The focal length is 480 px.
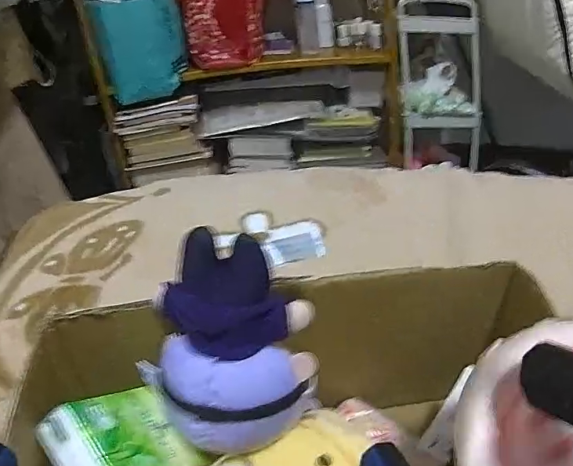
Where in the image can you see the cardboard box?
(393, 315)

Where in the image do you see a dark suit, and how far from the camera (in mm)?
(236, 370), 190 mm

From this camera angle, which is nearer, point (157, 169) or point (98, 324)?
point (98, 324)

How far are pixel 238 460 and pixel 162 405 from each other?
46mm

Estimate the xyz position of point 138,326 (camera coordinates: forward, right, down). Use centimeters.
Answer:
(21.8, -7.0, 4.4)

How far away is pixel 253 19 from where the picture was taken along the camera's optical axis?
40.08 inches

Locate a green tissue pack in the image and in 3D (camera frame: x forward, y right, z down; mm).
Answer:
[109,449], at (170, -70, 86)

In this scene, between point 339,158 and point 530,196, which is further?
point 339,158

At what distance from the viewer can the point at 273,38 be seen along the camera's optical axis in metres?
1.161

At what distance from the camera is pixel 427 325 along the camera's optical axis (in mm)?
245

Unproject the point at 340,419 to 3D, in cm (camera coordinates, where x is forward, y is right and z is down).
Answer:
(22.8, 2.9, 9.1)

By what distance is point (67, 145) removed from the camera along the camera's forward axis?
1107 mm

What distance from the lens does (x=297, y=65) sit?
3.570ft

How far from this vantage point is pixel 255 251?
0.188 meters

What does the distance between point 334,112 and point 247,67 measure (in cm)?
24.8

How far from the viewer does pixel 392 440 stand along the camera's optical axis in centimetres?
24.1

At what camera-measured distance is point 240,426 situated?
0.191 metres

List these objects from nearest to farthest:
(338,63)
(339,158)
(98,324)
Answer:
(98,324), (338,63), (339,158)

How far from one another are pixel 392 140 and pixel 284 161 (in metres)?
0.278

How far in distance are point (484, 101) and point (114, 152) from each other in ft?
3.502
